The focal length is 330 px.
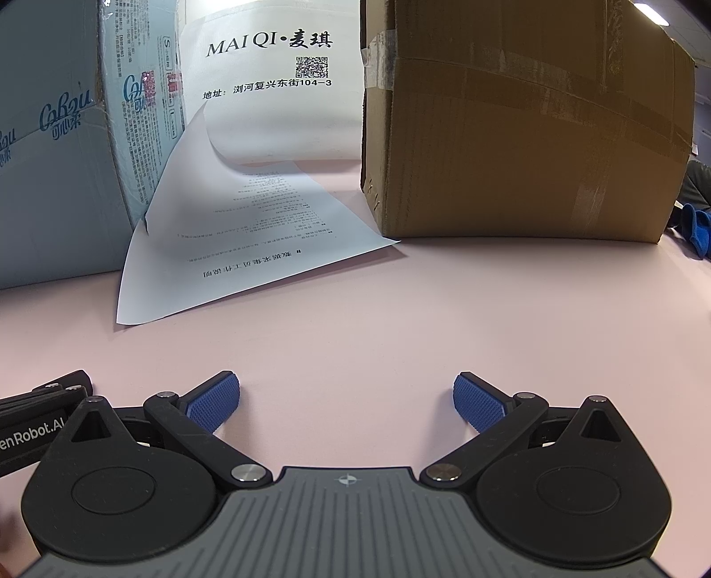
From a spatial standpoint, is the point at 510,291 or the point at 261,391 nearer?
the point at 261,391

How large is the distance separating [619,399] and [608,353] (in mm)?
16

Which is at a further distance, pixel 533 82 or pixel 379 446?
pixel 533 82

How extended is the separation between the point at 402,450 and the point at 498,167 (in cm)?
9.3

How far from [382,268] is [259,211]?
65 mm

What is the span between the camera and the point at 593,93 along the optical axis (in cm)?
7.8

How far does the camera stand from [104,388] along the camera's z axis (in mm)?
63

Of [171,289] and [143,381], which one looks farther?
[171,289]

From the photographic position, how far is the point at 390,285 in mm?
95

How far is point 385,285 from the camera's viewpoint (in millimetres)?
95

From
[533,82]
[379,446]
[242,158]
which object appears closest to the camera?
[379,446]

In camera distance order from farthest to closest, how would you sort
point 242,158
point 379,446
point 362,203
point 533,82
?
point 242,158 > point 362,203 > point 533,82 > point 379,446

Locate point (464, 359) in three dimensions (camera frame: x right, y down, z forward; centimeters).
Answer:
(2.8, 1.5, 7.4)

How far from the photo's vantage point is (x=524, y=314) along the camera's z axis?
0.086m

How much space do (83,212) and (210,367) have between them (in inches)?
2.92

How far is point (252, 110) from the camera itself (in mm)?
159

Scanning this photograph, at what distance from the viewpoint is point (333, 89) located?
161 mm

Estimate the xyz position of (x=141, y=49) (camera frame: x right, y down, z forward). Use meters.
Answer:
(-0.080, -0.097, 0.083)

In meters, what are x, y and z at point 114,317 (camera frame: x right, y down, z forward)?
(-0.070, 0.006, 0.083)

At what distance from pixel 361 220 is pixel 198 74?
145mm

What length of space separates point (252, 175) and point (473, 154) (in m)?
0.126

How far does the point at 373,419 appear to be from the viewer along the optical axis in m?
0.062

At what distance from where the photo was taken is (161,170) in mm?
111
